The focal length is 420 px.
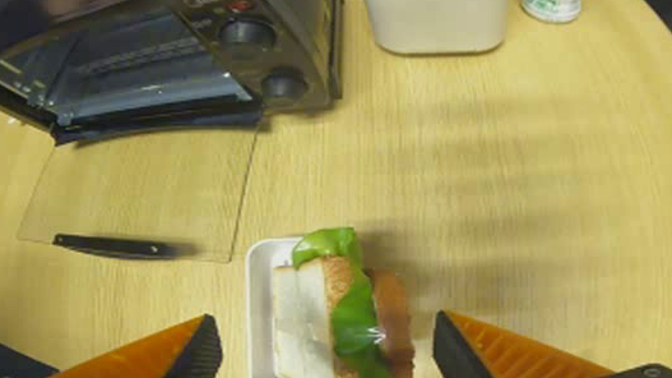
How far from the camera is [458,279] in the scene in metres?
0.303

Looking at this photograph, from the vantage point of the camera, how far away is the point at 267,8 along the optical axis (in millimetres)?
237

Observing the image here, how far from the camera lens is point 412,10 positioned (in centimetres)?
31.3

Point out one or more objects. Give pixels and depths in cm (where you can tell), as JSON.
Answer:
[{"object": "round light-wood table", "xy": [518, 189], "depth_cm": 31.9}, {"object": "small white rectangular tray", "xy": [263, 305], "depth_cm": 29.4}, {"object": "black toaster oven", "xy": [161, 31]}]

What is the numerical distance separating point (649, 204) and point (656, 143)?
0.238ft

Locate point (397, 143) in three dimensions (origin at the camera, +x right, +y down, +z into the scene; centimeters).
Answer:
(5.3, -4.4, 35.4)

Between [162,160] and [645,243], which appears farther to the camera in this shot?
[162,160]

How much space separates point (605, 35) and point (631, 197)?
0.700 ft

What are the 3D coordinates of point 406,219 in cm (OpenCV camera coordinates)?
(5.6, 2.7, 32.8)

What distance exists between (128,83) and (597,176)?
19.19 inches

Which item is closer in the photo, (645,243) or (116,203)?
(645,243)

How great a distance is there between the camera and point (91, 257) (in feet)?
1.216

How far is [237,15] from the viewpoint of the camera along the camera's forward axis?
0.796 ft

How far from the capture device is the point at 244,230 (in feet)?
1.150

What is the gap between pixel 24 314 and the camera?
36.3 centimetres

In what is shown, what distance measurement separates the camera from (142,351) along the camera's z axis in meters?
0.114

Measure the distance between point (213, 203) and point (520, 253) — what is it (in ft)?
0.873
